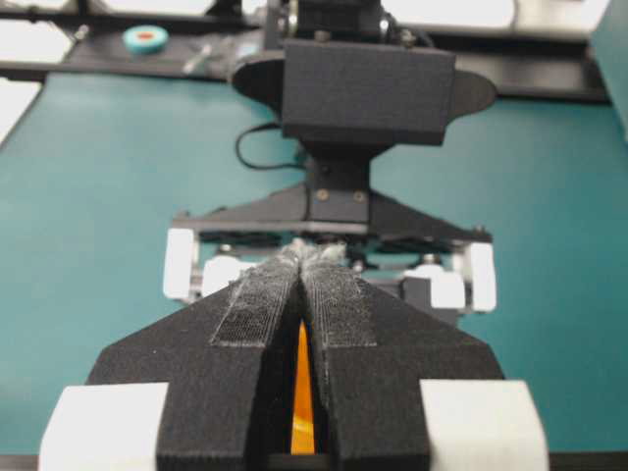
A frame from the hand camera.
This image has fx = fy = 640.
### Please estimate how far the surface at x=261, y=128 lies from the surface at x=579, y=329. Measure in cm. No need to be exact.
37 centimeters.

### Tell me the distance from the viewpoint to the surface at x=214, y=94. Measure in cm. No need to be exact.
74 centimeters.

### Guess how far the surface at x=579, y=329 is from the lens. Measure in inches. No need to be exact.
18 inches.

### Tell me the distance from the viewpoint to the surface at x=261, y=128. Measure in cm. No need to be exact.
67 centimeters.

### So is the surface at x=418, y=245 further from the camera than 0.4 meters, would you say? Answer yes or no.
No.

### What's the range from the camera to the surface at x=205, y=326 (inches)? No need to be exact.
3 inches.

